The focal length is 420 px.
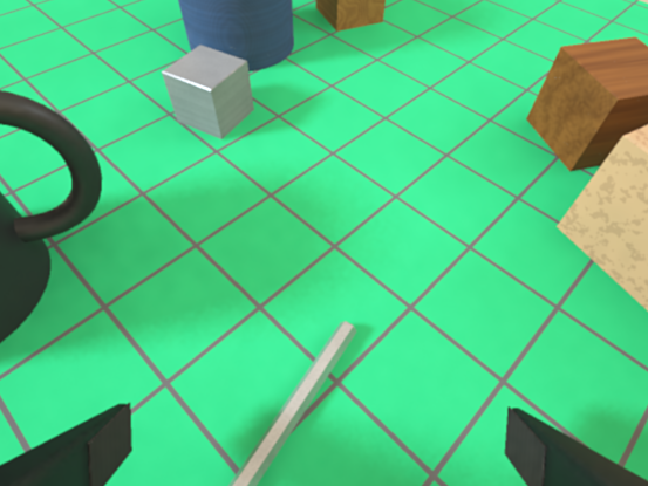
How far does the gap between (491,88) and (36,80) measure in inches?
10.88

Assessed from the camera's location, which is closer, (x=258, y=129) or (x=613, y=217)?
(x=613, y=217)

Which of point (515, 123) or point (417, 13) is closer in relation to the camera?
point (515, 123)

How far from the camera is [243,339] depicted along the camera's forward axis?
0.532ft

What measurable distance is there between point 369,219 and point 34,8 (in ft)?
0.98

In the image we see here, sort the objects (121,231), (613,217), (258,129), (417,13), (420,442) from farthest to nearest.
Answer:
(417,13)
(258,129)
(121,231)
(613,217)
(420,442)

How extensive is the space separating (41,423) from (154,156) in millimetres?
132

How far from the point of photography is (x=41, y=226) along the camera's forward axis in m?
0.16

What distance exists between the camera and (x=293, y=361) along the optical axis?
15.7 cm

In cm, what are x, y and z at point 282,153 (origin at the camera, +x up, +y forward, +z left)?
(4.7, 22.5, 2.1)

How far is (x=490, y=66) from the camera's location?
278 millimetres

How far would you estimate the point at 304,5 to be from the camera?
1.061 feet

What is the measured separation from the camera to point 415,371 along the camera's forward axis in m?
0.15

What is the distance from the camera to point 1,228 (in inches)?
5.97

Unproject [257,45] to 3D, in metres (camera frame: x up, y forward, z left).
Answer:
(0.119, 0.258, 0.040)

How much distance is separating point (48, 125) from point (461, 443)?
0.17 m

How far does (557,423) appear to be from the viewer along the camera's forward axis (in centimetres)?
14.4
